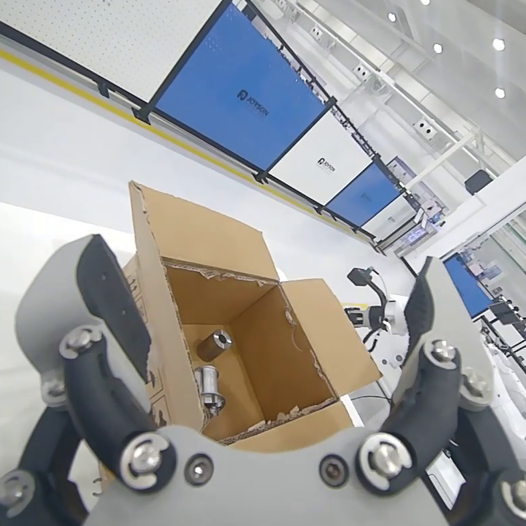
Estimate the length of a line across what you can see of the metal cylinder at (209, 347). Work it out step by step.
Actual size ≈ 6.5 cm
Edge pixels: (198, 356), (228, 334)
Size in the image = √((228 − 198)² + (356 − 334)²) = 37 px
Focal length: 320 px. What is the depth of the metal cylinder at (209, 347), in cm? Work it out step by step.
Distance = focal length × actual size ÷ size in the image = 320 × 6.5 ÷ 37 = 56.2 cm
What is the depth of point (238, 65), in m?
2.479
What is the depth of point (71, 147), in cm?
168.9
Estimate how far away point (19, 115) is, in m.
1.549
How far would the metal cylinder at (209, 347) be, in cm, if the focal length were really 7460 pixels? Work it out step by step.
Distance = focal length × actual size ÷ size in the image = 7460 × 6.5 ÷ 37 = 1310.5 cm
